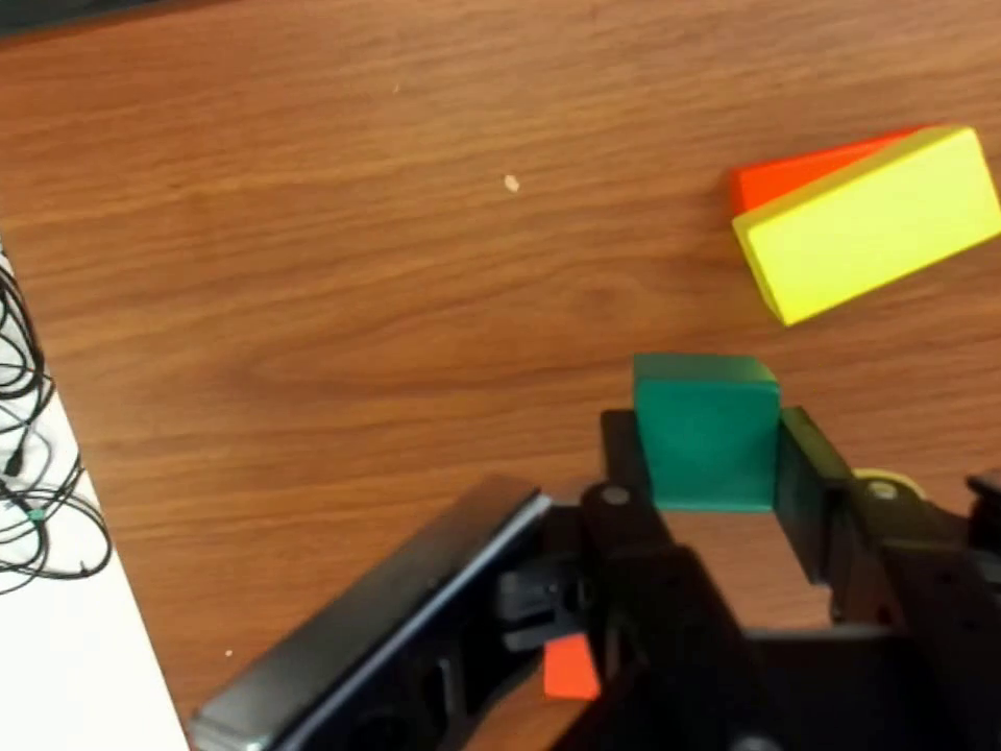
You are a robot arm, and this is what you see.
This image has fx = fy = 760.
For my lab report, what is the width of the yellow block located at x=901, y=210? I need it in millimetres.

32 mm

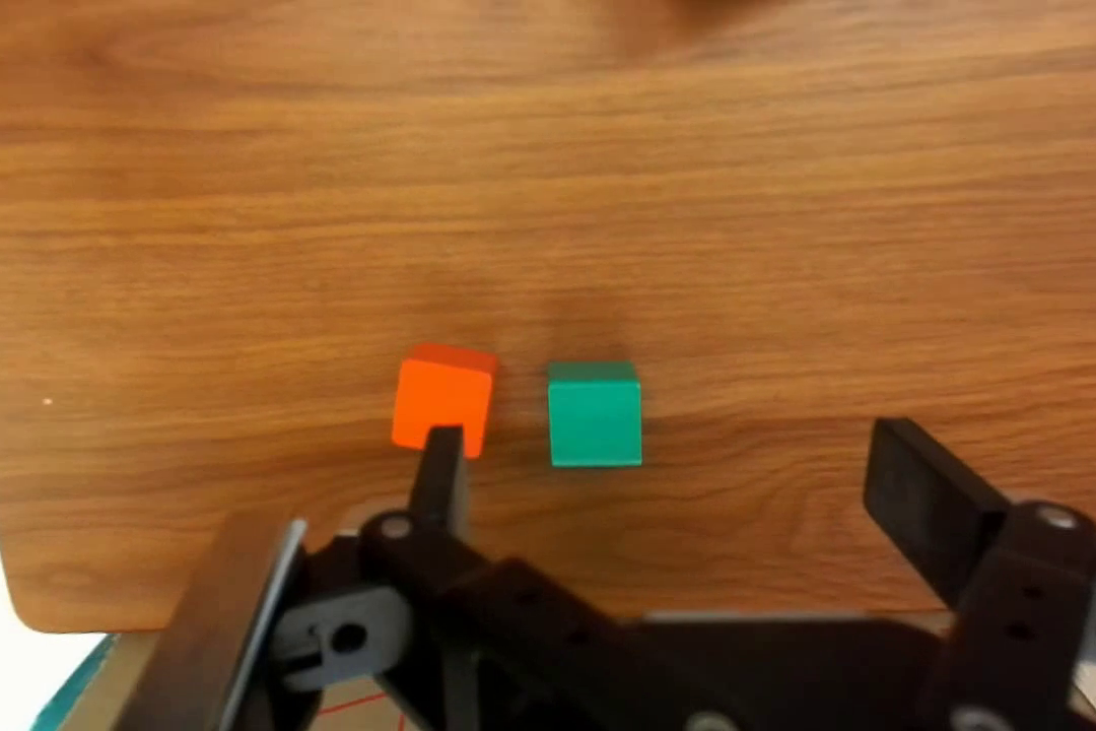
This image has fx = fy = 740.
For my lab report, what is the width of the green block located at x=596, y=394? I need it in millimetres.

30 mm

